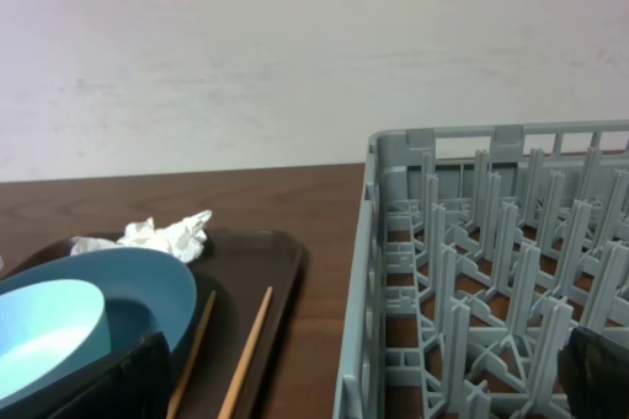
**Question:** How far forward, along the gripper's axis, is the brown serving tray near (252, 259) from the tips of the jaws?
**Answer:** The forward offset of the brown serving tray near (252, 259) from the gripper's fingertips along the tool axis is 286 millimetres.

**Question:** How far forward, along the gripper's axis, is the tissue near (179, 240) from the tips of the jaws?
**Answer:** The forward offset of the tissue near (179, 240) from the gripper's fingertips along the tool axis is 290 millimetres.

**Question:** Tell me the sideways offset of the brown serving tray near (252, 259) relative to the end effector.
**Answer:** The off-center distance of the brown serving tray near (252, 259) from the gripper centerline is 112 millimetres to the left.

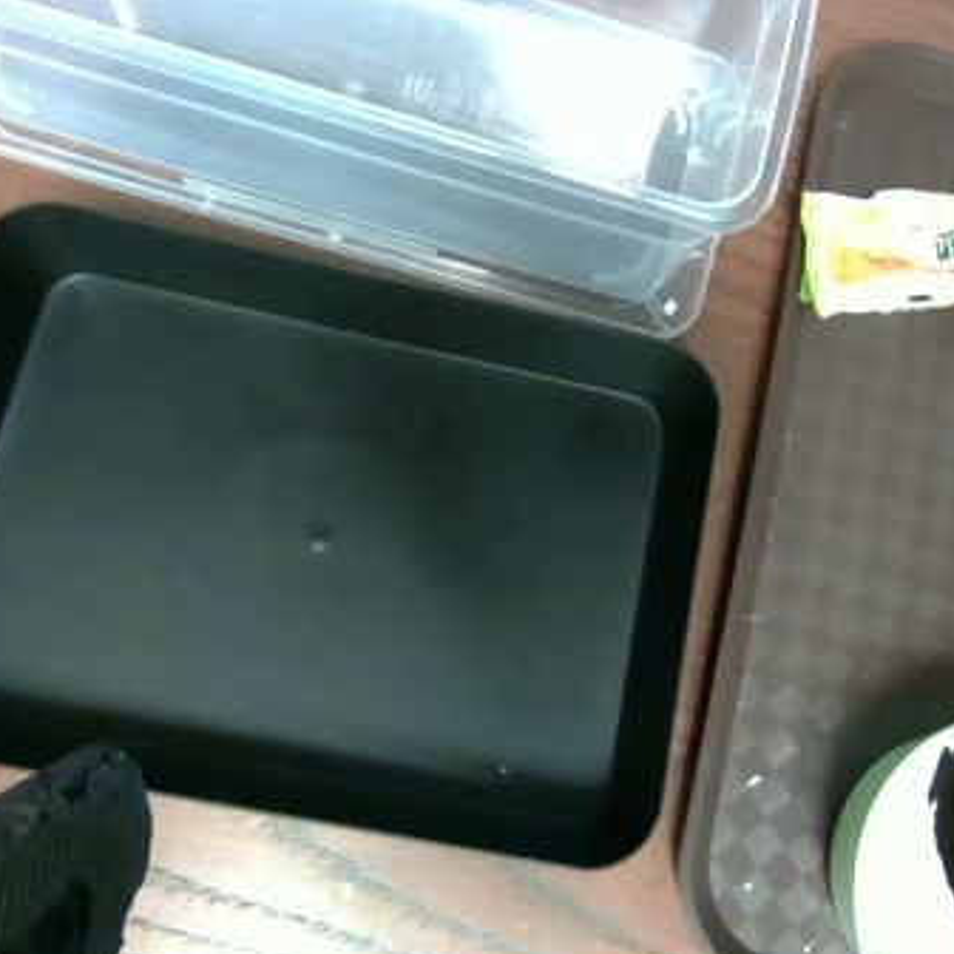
**Question:** How far forward, along the gripper's axis, is the black tray near (291, 515) from the tips of the jaws?
**Answer:** The forward offset of the black tray near (291, 515) from the gripper's fingertips along the tool axis is 231 millimetres.

**Question:** Tell me the sideways offset of the black tray near (291, 515) relative to the end effector.
**Answer:** The off-center distance of the black tray near (291, 515) from the gripper centerline is 92 millimetres to the left.

